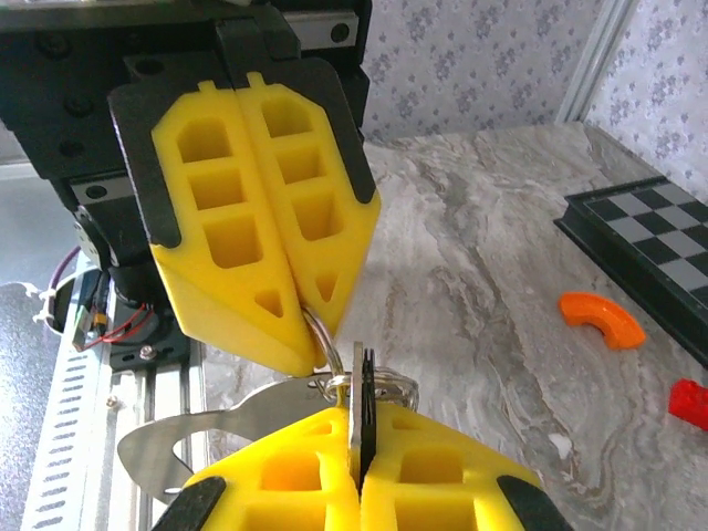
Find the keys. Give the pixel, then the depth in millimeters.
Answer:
(364,382), 78 millimeters

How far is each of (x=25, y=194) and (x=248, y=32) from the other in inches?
24.61

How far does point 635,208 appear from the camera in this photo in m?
0.553

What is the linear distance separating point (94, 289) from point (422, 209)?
40.9 cm

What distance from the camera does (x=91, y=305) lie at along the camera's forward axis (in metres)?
0.447

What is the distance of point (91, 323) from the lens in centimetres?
42.9

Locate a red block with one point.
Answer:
(688, 402)

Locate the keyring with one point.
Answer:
(323, 333)

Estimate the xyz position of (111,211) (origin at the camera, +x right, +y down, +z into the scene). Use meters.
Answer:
(-0.202, -0.045, 0.355)

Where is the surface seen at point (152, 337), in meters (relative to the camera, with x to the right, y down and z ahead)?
(-0.197, 0.070, 0.417)

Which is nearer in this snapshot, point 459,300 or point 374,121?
point 459,300

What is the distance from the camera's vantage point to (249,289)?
86 millimetres

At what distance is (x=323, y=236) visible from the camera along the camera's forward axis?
10.4 centimetres

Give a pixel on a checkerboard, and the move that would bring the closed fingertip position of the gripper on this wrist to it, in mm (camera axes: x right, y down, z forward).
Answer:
(653, 237), offset (356, -70, 420)

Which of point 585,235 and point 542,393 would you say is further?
point 585,235

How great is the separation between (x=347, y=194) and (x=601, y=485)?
1.238 ft

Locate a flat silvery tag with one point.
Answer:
(189, 444)

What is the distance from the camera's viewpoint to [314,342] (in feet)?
0.296

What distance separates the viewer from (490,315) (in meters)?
0.468

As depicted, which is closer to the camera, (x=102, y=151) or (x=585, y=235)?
(x=102, y=151)

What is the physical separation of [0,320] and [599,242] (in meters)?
0.667

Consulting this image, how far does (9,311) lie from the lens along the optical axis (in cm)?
43.7
